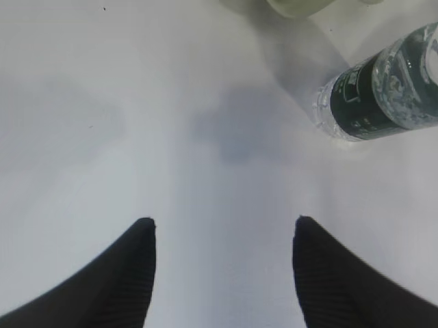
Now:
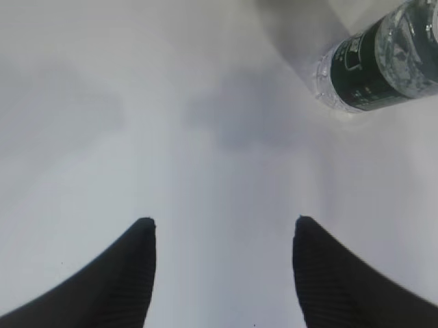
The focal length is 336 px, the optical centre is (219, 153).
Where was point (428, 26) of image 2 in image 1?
[422, 65]
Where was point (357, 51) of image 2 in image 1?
[355, 84]
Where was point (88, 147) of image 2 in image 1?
[93, 174]
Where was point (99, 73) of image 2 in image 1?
[106, 102]
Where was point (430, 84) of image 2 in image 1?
[426, 117]
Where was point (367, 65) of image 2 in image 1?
[365, 98]
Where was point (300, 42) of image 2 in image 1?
[300, 73]
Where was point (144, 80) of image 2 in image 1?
[149, 109]
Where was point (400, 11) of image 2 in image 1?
[396, 47]
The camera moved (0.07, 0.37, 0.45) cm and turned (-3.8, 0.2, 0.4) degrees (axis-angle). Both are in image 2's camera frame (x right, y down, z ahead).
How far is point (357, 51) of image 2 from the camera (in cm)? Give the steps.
In image 1: (355, 84)
Lens distortion: small
Without the rotation = (355, 84) rotated by (3.8, -0.2, -0.4) degrees = (355, 60)
Parallax in y = 60 - 51 = 9 px, too small to triangulate
Estimated depth ~ 21.1 cm
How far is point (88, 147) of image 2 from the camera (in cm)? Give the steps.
In image 1: (93, 174)
Lens distortion: small
Without the rotation = (93, 174) rotated by (3.8, -0.2, -0.4) degrees = (92, 153)
Parallax in y = 153 - 147 = 6 px, too small to triangulate
Estimated depth ~ 23.9 cm
